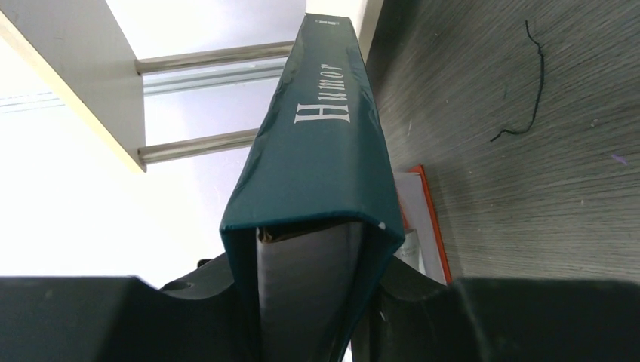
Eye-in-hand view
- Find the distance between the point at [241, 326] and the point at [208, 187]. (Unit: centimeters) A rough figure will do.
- From the point at [241, 326] to the point at [208, 187] it is 79 cm.
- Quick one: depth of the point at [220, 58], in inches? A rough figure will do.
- In camera coordinates, the point at [220, 58] has a depth of 20 in.
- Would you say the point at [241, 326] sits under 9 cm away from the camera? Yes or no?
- yes
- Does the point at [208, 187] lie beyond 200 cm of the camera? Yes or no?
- no
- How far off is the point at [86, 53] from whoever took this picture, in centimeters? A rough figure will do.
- The point at [86, 53] is at a depth of 32 cm.
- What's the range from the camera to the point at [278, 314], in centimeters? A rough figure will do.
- The point at [278, 314] lies at roughly 7 cm from the camera.
